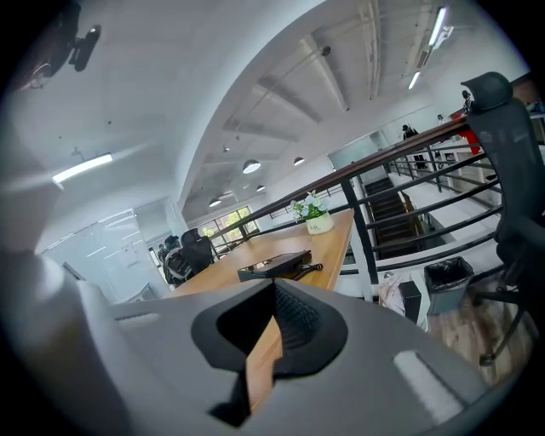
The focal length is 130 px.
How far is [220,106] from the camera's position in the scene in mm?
1072

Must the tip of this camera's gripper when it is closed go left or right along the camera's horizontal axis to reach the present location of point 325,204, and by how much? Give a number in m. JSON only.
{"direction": "right", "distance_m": 0.226}

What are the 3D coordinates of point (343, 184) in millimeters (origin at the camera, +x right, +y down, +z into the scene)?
(437, -194, 762)

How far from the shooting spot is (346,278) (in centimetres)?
96.2

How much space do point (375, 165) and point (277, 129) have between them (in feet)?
15.696

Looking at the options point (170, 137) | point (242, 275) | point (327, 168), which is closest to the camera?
point (242, 275)

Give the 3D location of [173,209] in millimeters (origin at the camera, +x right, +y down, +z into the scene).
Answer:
(-2545, -137, 2740)

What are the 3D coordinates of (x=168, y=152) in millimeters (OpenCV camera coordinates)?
(-2585, -1491, 2419)

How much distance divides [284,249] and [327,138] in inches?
247.13

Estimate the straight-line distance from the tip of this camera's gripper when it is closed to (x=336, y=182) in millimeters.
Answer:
814

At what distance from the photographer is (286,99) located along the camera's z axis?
2972 millimetres

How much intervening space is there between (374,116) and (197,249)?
703.2 cm

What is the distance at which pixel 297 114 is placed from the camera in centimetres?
387.8

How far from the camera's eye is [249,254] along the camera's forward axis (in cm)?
80.1

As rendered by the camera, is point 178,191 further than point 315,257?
Yes

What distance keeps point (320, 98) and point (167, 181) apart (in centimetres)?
531.3

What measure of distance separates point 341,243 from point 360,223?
1.586ft

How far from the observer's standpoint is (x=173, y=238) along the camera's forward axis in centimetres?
159.5

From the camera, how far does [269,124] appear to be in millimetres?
3925

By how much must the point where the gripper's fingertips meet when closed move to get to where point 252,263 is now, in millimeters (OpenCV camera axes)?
(-107, 192, 511)

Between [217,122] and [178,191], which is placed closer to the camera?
[217,122]

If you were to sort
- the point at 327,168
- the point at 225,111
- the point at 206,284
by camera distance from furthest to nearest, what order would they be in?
the point at 327,168, the point at 225,111, the point at 206,284

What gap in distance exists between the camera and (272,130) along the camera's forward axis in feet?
14.251

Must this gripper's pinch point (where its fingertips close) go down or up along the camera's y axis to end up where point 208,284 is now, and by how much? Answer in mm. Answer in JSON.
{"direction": "down", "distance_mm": 314}

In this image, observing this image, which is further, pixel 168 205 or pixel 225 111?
pixel 168 205

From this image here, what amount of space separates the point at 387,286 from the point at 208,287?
34.56 inches

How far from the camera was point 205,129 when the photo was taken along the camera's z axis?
129.9 cm
